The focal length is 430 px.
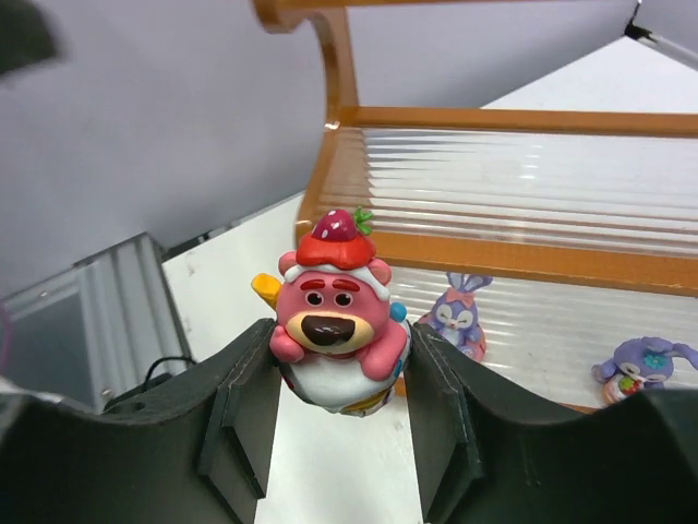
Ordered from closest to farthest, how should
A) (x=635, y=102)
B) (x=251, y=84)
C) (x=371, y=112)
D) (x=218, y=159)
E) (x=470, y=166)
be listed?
(x=470, y=166) → (x=371, y=112) → (x=251, y=84) → (x=218, y=159) → (x=635, y=102)

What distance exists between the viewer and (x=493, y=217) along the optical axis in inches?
10.62

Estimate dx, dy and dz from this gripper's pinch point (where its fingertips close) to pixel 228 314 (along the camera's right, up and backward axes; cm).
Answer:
(-11.8, -3.7, -29.1)

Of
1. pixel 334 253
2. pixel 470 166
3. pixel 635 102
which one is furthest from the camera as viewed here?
pixel 635 102

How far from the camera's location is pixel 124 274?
19.07 inches

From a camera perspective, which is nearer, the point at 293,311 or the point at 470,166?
the point at 293,311

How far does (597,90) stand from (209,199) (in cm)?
51.4

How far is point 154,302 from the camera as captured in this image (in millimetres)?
458

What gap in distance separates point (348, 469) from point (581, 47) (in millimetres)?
661

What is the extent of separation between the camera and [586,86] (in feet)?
1.835

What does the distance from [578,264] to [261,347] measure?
0.645 feet

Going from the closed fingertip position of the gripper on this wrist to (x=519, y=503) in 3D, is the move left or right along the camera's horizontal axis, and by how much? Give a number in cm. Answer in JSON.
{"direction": "right", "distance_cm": 2.6}

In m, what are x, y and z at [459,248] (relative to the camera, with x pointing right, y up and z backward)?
(0.067, 0.007, -0.253)

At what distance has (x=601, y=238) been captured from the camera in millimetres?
249

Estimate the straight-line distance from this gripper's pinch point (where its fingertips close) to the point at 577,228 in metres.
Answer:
0.181

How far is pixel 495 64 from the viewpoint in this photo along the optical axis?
22.66 inches

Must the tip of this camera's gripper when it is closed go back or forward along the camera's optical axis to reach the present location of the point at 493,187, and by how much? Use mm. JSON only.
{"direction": "forward", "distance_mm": 135}

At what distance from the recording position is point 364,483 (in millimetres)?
333

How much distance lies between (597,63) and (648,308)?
0.380 m

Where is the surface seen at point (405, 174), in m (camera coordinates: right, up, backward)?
(0.041, 0.061, -0.302)

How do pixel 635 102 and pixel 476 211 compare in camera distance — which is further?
pixel 635 102

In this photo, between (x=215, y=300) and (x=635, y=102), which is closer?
(x=215, y=300)

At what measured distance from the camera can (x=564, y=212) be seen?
0.265 m

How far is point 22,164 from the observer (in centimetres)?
39.2

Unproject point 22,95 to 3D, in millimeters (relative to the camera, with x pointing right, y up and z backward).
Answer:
(-269, 137, -353)

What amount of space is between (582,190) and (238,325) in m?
0.323

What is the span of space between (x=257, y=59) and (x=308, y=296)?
38.7cm
